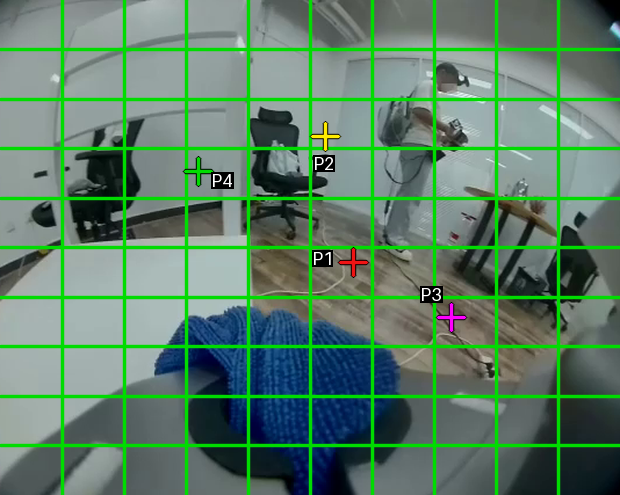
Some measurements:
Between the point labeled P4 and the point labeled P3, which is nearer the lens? point labeled P3
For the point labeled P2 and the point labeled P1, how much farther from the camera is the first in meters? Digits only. 1.38
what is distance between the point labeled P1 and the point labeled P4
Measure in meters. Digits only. 1.73
